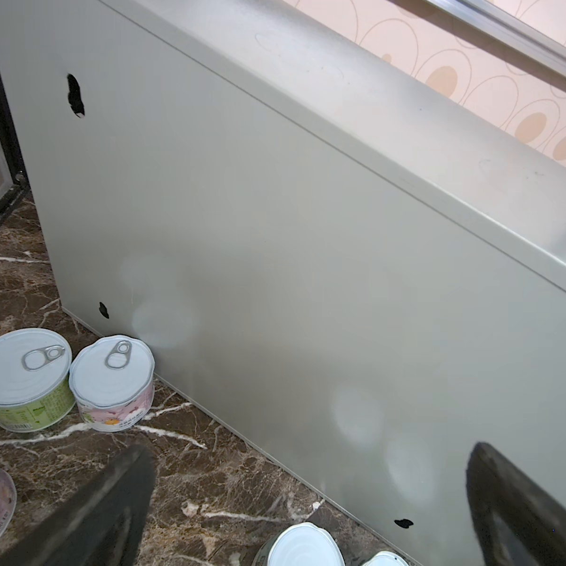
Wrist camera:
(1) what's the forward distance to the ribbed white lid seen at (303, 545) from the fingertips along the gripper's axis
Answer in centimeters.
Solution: Estimated 9.6 cm.
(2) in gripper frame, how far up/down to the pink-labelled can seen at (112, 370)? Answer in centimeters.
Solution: It's 13.1 cm down.
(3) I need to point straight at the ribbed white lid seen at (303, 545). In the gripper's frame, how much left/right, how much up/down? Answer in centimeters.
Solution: It's 0.2 cm left and 24.1 cm down.
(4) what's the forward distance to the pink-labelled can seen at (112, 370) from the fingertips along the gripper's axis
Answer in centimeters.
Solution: Estimated 19.2 cm.
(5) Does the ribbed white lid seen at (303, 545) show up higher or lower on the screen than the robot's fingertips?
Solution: In the photo, the ribbed white lid seen at (303, 545) appears lower than the robot's fingertips.
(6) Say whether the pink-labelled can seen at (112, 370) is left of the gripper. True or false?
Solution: True.
